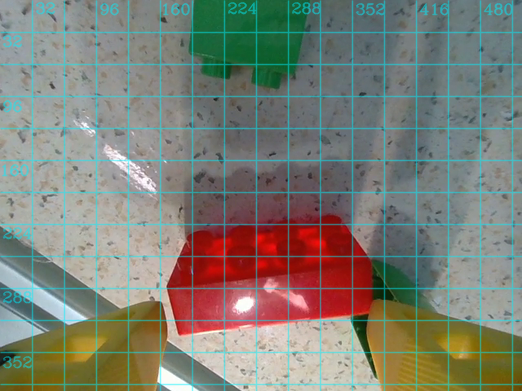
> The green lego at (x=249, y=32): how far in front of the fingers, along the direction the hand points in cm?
3.4 centimeters
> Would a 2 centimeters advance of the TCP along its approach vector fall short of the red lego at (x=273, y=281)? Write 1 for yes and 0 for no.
0
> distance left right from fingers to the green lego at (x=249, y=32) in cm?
0.5 centimeters left
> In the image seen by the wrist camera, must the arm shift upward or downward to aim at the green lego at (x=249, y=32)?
up
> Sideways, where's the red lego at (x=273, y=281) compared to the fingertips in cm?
0.2 centimeters right
